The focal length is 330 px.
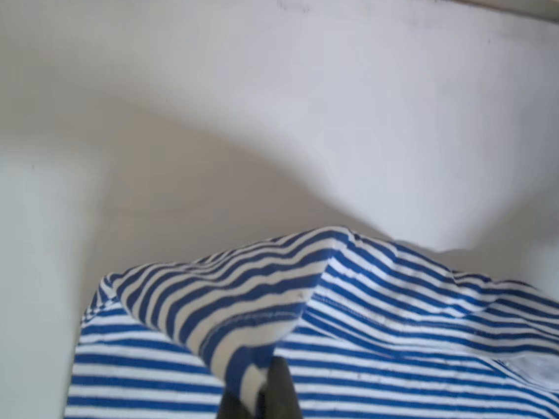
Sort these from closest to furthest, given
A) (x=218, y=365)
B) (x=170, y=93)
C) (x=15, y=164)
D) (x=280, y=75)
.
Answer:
(x=218, y=365)
(x=15, y=164)
(x=170, y=93)
(x=280, y=75)

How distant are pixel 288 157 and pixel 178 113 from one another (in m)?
0.075

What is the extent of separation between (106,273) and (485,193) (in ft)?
0.991

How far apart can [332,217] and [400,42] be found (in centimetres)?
14.2

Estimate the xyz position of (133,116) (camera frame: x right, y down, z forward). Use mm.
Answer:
(-82, -49, 177)

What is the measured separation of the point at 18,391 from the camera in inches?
6.25

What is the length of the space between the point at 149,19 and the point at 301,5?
0.337 ft

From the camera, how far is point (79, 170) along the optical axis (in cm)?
16.7

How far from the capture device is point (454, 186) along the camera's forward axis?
0.928 feet

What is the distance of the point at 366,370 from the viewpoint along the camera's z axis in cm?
24.3

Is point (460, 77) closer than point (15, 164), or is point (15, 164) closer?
point (15, 164)

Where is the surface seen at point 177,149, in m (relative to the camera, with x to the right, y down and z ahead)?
(-0.060, -0.033, 0.187)

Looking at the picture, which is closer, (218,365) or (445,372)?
(218,365)

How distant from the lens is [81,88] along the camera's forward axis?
0.166 m

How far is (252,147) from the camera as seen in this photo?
8.13 inches

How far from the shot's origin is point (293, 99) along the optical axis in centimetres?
21.9

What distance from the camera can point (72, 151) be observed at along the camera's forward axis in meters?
0.165

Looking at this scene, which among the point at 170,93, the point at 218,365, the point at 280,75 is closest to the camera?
the point at 218,365

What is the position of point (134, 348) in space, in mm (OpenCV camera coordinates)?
(-79, 70, 179)

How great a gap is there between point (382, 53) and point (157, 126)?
176 mm

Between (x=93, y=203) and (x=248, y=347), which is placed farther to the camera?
(x=93, y=203)

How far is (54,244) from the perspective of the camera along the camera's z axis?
6.41 inches

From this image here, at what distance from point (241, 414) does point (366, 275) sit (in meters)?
0.175
